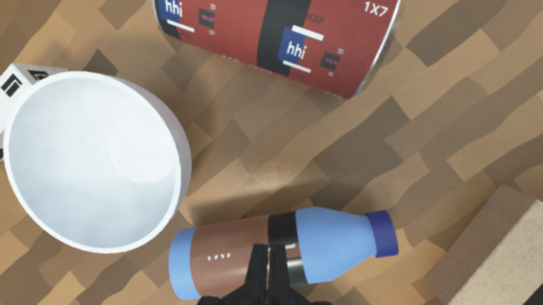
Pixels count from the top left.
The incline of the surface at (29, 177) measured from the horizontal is 85 degrees.
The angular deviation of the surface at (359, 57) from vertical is 65 degrees.
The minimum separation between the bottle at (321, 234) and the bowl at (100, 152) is 1.6 cm.
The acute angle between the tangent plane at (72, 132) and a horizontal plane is 60 degrees.
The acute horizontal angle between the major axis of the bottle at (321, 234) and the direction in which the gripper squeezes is 14 degrees.
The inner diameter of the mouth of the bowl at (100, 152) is 10.3 cm.
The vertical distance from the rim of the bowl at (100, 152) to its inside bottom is 5.4 cm.
